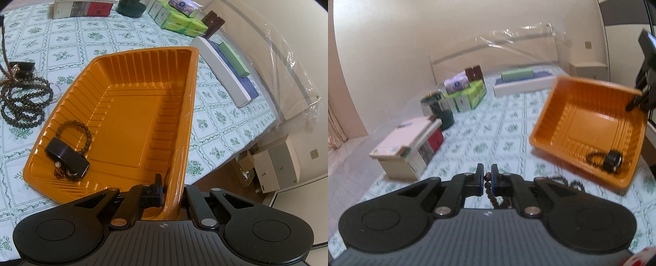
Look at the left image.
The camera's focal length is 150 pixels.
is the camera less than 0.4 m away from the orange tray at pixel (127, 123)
yep
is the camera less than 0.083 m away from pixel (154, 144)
nope
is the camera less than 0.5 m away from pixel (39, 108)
yep
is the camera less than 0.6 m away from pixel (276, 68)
nope
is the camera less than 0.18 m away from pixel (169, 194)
yep
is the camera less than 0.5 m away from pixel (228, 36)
nope
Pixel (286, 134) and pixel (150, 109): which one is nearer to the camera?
pixel (150, 109)
